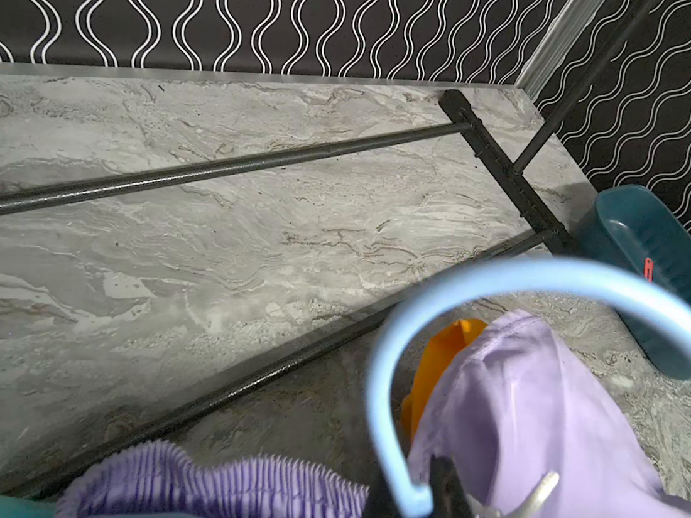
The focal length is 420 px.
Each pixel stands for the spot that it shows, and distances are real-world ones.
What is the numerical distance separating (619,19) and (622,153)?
20.1 centimetres

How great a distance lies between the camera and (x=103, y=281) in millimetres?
352

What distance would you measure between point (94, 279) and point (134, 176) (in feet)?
0.314

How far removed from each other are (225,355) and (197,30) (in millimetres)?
348

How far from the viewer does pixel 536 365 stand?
0.268 m

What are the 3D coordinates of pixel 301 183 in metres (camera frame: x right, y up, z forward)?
(-0.042, 0.075, 0.454)

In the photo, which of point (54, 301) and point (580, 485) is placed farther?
point (54, 301)

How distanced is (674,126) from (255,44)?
23.69 inches

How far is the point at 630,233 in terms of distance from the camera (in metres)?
0.568

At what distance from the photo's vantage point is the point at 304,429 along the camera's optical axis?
332 mm

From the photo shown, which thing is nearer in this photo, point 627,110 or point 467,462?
point 467,462

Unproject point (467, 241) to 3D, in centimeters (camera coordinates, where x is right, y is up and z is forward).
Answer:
(14.7, 2.0, 48.1)

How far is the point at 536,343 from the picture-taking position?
27.5 centimetres

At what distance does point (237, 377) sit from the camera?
340 millimetres

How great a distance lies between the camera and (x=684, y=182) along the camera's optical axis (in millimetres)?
547

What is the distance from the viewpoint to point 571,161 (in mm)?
643

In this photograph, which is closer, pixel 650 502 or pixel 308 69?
pixel 650 502
